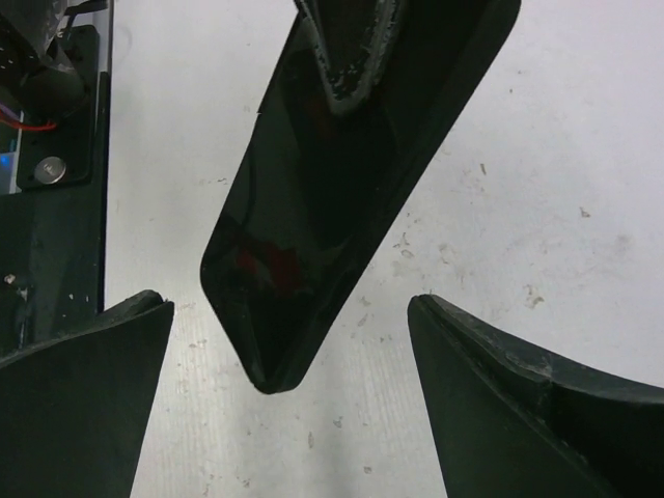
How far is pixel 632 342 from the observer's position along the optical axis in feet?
1.194

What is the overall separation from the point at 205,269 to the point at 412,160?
0.348 feet

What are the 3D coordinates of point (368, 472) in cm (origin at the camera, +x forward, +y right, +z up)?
(32.3, 2.6, -15.9)

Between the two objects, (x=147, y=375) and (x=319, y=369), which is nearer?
(x=147, y=375)

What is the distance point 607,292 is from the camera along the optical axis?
1.243 ft

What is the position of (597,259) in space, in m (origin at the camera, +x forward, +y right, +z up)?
(0.389, 0.219, -0.009)

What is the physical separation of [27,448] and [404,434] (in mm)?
302

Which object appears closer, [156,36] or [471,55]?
[471,55]

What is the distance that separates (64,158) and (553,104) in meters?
0.473

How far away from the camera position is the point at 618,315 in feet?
1.219

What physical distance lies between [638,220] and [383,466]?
11.78 inches

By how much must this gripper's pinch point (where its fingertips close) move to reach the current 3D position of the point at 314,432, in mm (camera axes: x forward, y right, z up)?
(183, 2, -117)

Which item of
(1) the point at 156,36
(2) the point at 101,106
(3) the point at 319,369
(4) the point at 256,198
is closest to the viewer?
(4) the point at 256,198

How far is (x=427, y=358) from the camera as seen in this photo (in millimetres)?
134

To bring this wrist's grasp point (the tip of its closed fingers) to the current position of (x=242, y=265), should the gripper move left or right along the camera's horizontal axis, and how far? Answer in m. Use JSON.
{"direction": "left", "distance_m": 0.019}

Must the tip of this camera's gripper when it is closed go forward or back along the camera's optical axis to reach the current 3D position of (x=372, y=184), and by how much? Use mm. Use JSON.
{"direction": "back", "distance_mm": 22}

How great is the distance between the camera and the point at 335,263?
137mm

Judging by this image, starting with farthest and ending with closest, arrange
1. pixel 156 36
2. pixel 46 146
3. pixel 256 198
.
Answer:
1. pixel 156 36
2. pixel 46 146
3. pixel 256 198

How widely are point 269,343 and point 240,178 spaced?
0.209 feet

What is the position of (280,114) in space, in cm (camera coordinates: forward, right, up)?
(15.5, -1.8, 4.6)

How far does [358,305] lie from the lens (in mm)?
369

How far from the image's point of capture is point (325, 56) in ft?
0.436

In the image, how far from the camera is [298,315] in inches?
5.80

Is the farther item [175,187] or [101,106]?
[101,106]

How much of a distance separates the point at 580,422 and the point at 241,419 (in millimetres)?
305

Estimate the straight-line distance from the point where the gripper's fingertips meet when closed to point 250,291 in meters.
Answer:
0.023

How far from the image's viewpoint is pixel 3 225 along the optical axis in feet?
1.264
